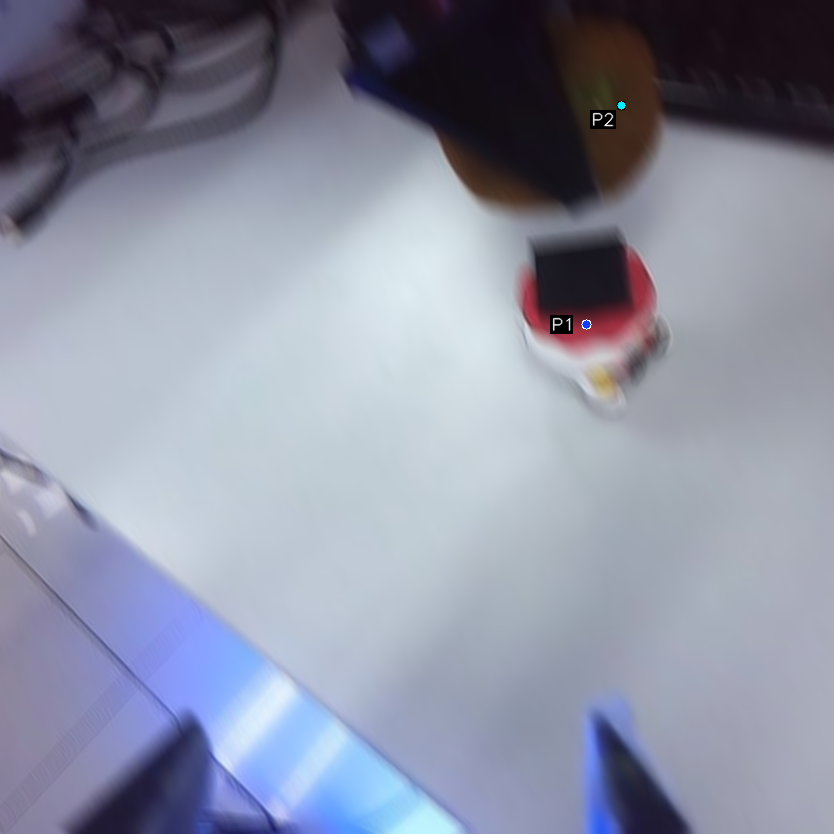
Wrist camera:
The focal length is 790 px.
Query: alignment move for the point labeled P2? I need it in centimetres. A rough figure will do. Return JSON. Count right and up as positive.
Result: {"right_cm": 5, "up_cm": 4}
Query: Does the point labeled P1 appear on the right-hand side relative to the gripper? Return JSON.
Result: {"value": true}
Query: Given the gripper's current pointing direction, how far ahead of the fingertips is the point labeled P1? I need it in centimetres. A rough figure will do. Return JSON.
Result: {"value_cm": 21}
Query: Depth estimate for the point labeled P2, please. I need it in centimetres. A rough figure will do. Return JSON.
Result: {"value_cm": 24}
